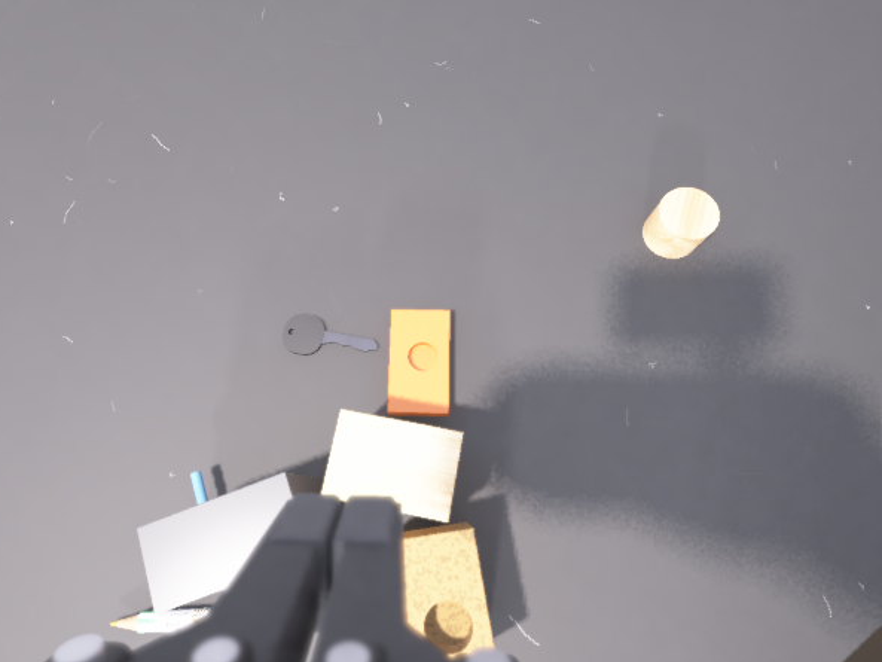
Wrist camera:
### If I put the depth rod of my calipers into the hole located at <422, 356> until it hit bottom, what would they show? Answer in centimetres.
0.6 centimetres

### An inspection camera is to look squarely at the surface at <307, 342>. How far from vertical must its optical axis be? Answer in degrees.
1 deg

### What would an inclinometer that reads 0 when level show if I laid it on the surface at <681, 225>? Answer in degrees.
0 deg

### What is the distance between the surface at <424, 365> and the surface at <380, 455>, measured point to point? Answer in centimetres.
8.3 centimetres

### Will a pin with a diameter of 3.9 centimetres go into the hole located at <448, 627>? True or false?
false

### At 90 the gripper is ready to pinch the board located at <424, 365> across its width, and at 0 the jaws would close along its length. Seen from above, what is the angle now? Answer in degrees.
90 deg

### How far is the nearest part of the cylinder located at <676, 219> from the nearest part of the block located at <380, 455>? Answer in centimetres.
17.1 centimetres

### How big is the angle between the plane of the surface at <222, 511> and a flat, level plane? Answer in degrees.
0 deg

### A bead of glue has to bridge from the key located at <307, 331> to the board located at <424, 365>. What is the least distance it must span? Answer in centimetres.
0.8 centimetres

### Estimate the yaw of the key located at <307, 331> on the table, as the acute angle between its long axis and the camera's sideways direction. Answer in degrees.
10 deg

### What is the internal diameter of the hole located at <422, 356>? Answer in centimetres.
1.7 centimetres

